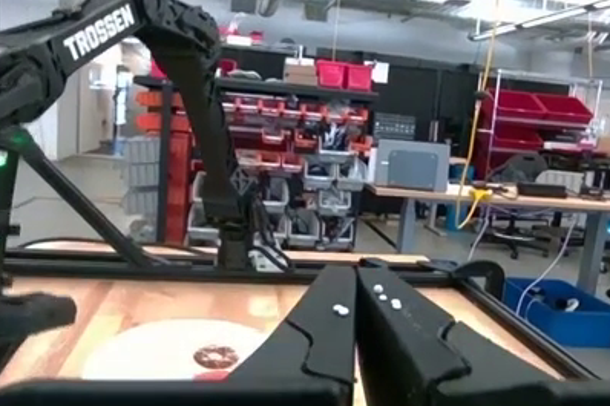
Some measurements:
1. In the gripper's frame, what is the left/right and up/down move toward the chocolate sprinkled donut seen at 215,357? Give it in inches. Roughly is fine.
Move 4 inches to the left and 10 inches down.
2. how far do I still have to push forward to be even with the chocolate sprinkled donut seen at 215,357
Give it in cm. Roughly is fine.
The chocolate sprinkled donut seen at 215,357: 30 centimeters.
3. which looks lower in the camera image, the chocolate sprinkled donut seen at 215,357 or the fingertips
In the camera image, the chocolate sprinkled donut seen at 215,357 appears lower than the fingertips.
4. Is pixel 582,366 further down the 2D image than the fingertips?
Yes.
